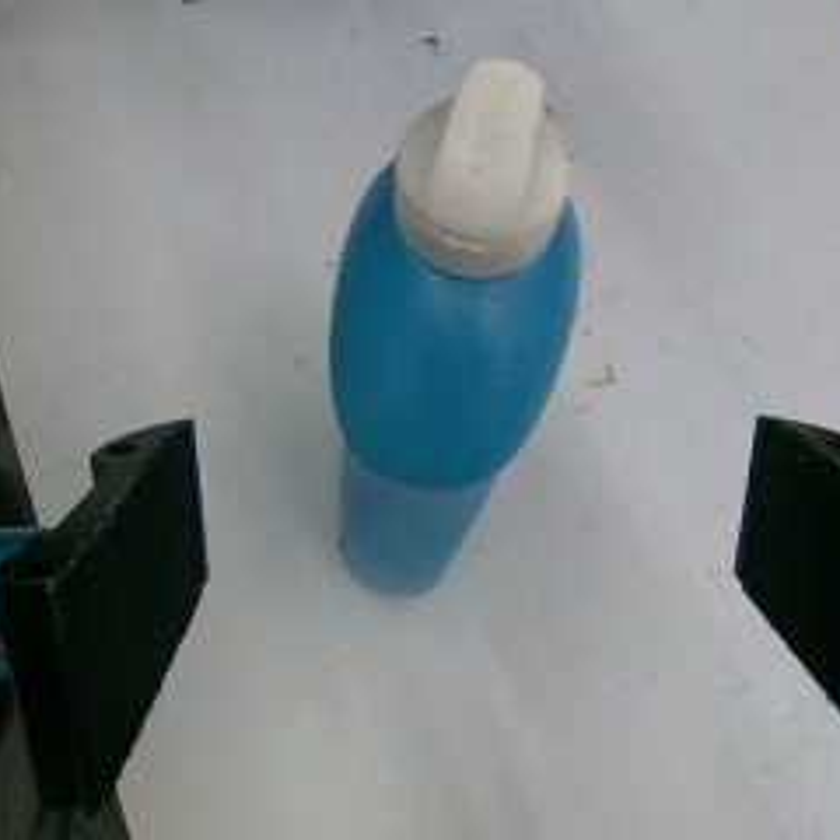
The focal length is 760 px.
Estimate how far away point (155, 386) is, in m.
0.325
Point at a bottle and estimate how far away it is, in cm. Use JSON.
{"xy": [460, 260], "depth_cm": 13.8}
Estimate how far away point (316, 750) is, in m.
0.274
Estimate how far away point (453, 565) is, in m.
0.301
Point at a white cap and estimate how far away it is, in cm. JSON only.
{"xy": [481, 155], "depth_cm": 12.8}
